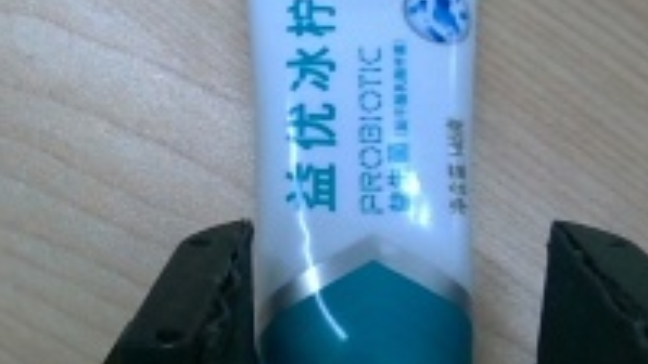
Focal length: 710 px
depth of the spot at pixel (577, 69): 13.5 cm.
range the toothpaste tube seen at (369, 245) to the spot at pixel (402, 82): 2.8 cm.
depth reading for the spot at pixel (70, 180): 13.2 cm.
the spot at pixel (232, 251) depth from viewpoint: 9.8 cm.
estimated depth of the toothpaste tube seen at (369, 245): 11.1 cm.
